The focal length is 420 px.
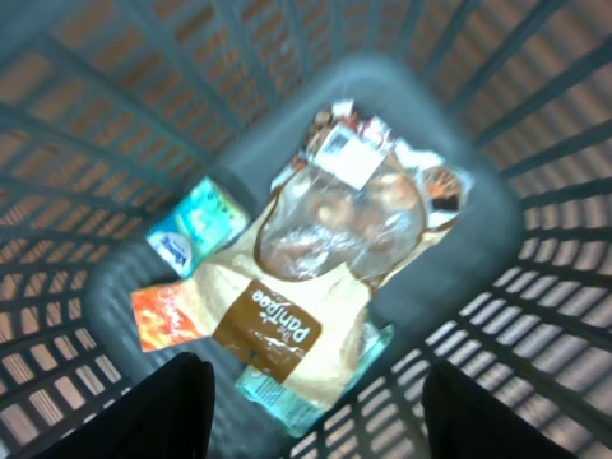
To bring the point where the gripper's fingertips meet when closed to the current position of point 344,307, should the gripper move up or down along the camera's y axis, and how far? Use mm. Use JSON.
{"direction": "down", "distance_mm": 27}

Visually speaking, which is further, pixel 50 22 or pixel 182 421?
pixel 50 22

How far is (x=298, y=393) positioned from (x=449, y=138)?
24.8cm

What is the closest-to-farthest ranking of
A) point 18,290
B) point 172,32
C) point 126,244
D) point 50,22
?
point 50,22 → point 172,32 → point 18,290 → point 126,244

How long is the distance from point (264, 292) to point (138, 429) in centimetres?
26.8

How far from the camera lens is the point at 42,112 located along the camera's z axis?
0.627 feet

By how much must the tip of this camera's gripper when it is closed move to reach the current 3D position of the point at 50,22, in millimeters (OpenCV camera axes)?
(-97, -112, 62)

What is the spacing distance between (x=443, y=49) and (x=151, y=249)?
288 mm

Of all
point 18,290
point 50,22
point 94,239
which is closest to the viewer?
point 50,22

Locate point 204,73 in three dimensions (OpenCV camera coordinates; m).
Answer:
(-0.060, -0.092, 0.246)

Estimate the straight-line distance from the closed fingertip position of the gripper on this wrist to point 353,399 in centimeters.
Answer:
27.2

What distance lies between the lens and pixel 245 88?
0.29 m

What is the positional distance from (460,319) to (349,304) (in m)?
0.09

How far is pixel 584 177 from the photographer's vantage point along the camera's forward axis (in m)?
0.25

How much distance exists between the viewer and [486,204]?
35.6 cm

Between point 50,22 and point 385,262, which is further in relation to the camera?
point 385,262

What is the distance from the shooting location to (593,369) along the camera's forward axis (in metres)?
0.19

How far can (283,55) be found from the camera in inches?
11.26

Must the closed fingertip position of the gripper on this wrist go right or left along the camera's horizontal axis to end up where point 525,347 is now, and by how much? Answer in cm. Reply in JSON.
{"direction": "right", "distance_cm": 12.9}

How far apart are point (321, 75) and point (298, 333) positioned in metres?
0.21

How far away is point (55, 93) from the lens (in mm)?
187

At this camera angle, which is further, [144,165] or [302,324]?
[302,324]

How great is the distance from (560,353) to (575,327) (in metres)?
0.02

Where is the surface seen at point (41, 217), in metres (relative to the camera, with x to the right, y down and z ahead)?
(-0.164, -0.008, 0.259)

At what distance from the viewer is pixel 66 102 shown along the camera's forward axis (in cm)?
19.6

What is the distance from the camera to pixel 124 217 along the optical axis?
33.1cm

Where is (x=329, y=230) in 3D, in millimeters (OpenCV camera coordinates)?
(19, 1, 326)
